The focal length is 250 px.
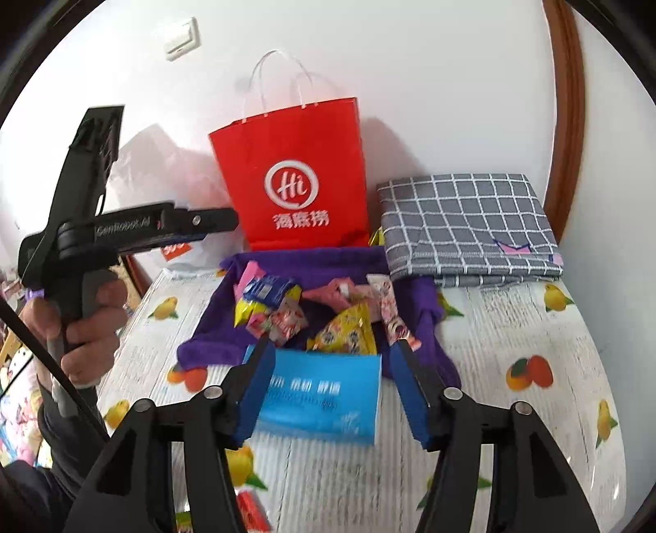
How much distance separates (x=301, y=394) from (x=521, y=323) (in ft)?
1.073

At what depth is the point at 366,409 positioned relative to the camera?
8.27 inches

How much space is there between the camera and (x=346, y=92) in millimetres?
370

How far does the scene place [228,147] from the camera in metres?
0.327

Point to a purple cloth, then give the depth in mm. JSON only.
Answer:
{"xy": [312, 263], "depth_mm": 443}

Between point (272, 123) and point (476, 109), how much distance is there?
1.259ft

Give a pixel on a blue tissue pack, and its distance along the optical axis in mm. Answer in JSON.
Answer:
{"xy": [324, 394], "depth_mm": 226}

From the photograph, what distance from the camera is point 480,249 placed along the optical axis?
1.163ft

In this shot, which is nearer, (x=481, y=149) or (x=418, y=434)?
(x=418, y=434)

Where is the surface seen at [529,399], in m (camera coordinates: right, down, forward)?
(0.245, 0.151, 0.216)

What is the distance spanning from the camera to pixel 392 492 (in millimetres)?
184

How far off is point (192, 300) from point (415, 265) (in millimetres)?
411

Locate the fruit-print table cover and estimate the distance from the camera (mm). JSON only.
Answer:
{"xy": [513, 328], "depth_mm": 298}

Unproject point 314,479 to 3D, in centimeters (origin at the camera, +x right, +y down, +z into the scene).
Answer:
(-2.0, 21.4, 20.6)

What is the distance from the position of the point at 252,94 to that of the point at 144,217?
0.422m

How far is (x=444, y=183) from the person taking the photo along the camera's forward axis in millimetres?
437

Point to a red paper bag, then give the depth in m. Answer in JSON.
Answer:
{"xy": [295, 185], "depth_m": 0.368}

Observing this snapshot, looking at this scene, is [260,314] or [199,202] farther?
[199,202]

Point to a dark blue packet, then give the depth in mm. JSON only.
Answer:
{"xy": [267, 289], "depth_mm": 319}

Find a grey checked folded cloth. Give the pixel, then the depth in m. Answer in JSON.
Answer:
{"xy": [463, 222], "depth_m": 0.399}

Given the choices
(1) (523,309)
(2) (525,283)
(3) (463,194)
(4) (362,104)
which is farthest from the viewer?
(3) (463,194)

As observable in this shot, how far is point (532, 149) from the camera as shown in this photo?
1.219ft

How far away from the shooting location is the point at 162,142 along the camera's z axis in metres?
0.317
